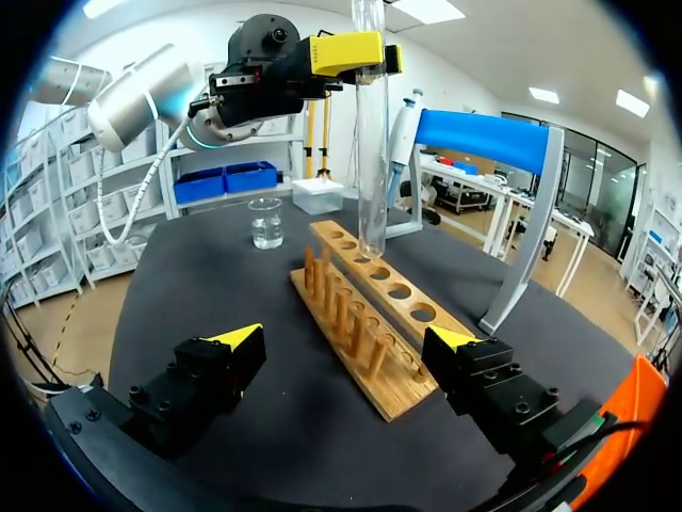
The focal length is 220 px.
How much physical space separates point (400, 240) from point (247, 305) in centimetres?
32.2

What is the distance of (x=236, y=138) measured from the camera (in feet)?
0.751

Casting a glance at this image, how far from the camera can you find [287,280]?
1.086 feet

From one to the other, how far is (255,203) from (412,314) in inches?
13.28

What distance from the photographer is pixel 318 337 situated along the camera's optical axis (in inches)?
9.44

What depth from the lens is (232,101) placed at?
0.138 meters

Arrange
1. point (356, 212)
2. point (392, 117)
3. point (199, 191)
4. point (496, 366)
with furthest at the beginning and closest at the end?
point (392, 117)
point (199, 191)
point (356, 212)
point (496, 366)

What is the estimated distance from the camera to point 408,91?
99.56 inches

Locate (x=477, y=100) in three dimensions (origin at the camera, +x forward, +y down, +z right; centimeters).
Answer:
(331.5, -307.2, 274.9)

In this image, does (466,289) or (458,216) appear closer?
(466,289)

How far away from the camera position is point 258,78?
123mm

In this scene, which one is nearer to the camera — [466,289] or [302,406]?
[302,406]

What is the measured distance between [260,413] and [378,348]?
125mm

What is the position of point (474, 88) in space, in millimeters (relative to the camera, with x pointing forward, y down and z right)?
(3128, -3266, 2625)

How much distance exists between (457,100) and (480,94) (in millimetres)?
1021

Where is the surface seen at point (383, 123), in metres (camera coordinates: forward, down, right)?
(0.121, -0.076, 0.023)

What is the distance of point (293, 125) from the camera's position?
189.7 cm

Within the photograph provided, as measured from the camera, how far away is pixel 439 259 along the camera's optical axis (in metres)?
0.399

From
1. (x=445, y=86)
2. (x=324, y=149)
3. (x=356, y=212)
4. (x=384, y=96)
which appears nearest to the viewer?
(x=384, y=96)

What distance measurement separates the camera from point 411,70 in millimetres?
2390

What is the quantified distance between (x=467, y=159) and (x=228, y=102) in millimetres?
3238

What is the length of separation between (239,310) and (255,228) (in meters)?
0.175
